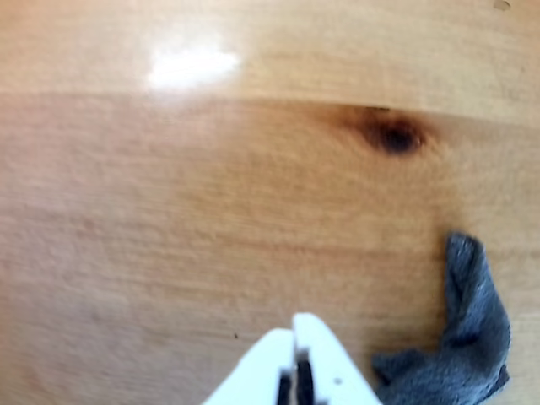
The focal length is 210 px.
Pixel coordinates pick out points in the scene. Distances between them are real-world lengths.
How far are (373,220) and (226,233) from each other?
3.52 inches

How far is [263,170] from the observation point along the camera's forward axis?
12.7 cm

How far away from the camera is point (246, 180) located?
12.8 cm

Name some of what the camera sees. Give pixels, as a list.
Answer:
- sock (473, 337)
- knot (392, 135)

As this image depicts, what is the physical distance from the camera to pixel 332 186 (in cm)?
12.4

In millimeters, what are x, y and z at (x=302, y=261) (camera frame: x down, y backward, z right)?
(36, -128, 24)

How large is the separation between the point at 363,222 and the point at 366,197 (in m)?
0.015

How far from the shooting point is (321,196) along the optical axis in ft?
0.410

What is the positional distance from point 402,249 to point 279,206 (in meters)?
0.077

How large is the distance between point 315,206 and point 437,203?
69 mm

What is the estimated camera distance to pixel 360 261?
0.410 feet

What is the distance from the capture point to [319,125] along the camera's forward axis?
122 mm

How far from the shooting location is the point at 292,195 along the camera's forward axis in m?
0.126

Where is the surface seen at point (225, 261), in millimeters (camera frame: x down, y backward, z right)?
(38, -132, -24)

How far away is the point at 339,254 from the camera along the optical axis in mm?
126
